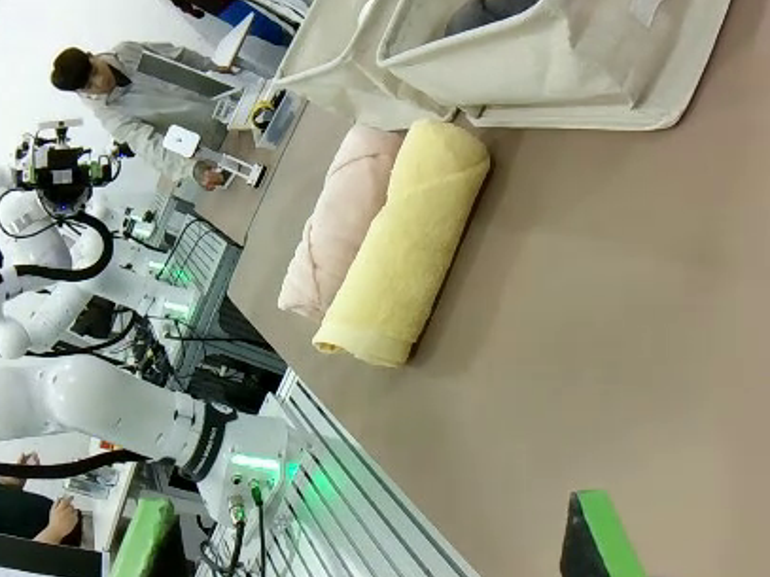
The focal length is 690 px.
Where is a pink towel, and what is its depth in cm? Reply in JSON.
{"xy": [356, 180], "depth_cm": 69.6}
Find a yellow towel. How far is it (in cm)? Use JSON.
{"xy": [377, 313], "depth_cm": 55.9}
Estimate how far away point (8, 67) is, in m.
4.356
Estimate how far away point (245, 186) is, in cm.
221.5
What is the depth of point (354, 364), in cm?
68.5
